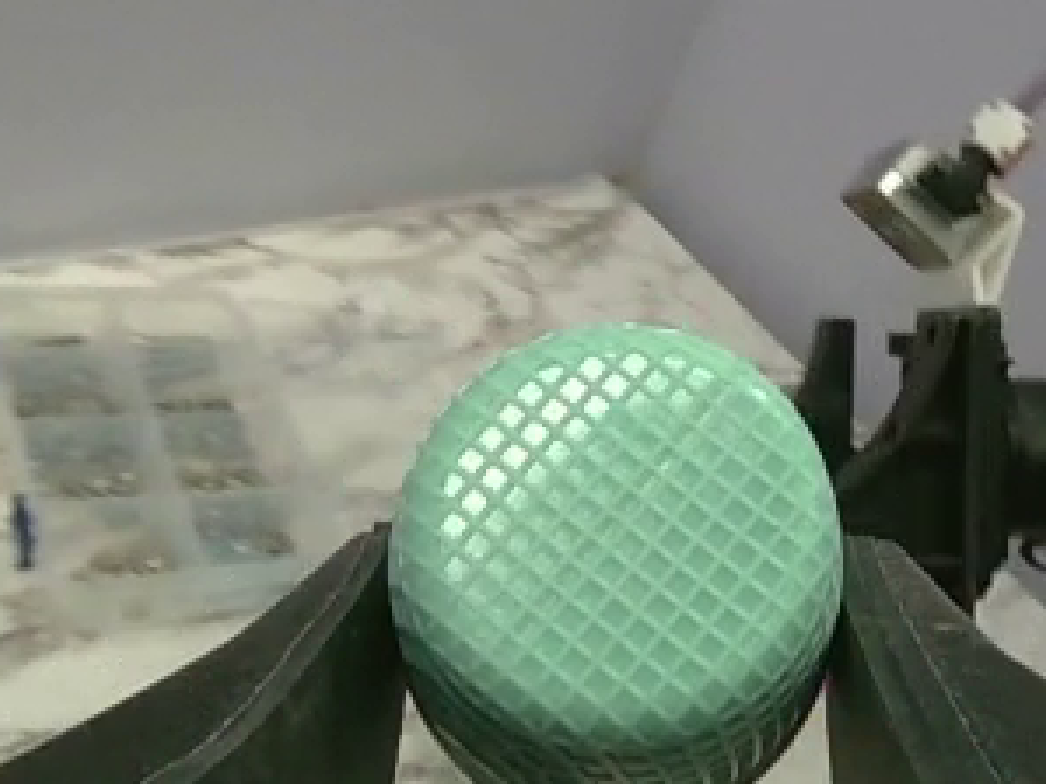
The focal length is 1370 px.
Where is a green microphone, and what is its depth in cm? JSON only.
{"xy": [617, 551], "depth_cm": 11.7}
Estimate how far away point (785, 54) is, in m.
1.041
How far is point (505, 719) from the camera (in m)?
0.116
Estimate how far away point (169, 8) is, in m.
0.734
